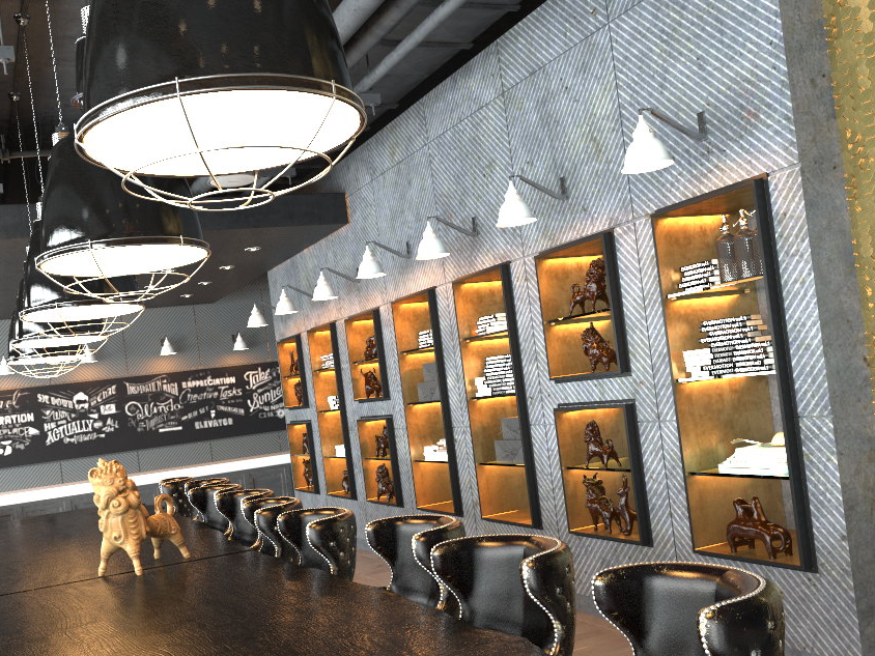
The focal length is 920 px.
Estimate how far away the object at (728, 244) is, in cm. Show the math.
Endpoints: (723, 214), (731, 282)
Real size ≈ 33.5 cm
Size in the image = √((731 − 723)² + (282 − 214)²) = 68 px
Depth = focal length × real size ÷ size in the image = 920 × 33.5 ÷ 68 = 453.2 cm
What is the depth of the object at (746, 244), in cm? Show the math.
Endpoints: (742, 209), (750, 277)
Real size ≈ 33.4 cm
Size in the image = √((750 − 742)² + (277 − 209)²) = 68 px
Depth = focal length × real size ÷ size in the image = 920 × 33.4 ÷ 68 = 451.9 cm
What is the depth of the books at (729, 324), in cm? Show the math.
Endpoints: (699, 328), (766, 324)
Real size ≈ 34.1 cm
Size in the image = √((766 − 699)² + (328 − 324)²) = 67 px
Depth = focal length × real size ÷ size in the image = 920 × 34.1 ÷ 67 = 468.2 cm
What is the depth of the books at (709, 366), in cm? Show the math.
Endpoints: (686, 366), (733, 370)
Real size ≈ 24.5 cm
Size in the image = √((733 − 686)² + (370 − 366)²) = 47 px
Depth = focal length × real size ÷ size in the image = 920 × 24.5 ÷ 47 = 479.6 cm
